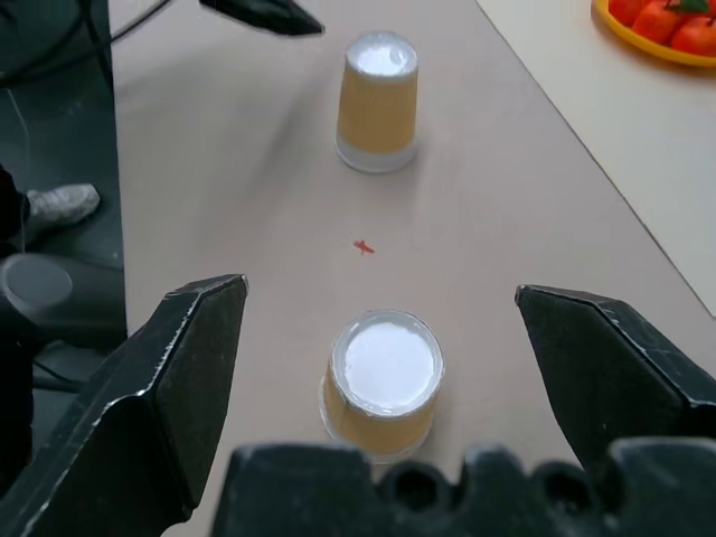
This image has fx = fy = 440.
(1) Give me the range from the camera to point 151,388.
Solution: 5.7 cm
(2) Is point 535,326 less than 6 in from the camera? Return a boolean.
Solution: true
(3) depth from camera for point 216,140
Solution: 37.1 cm
